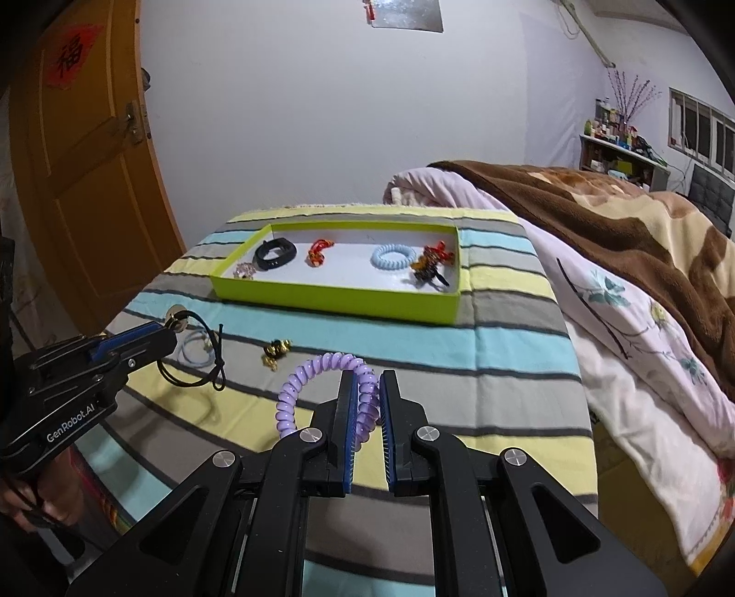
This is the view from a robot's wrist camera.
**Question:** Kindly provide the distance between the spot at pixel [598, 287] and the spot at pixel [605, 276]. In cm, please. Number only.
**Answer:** 5.1

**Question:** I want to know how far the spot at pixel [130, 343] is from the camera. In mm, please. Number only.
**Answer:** 122

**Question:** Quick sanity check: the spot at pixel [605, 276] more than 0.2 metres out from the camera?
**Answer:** Yes.

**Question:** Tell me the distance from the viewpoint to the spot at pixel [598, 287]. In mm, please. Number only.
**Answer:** 323

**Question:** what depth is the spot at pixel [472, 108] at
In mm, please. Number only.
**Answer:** 1194

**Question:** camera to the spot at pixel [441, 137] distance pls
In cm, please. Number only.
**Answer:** 128.1

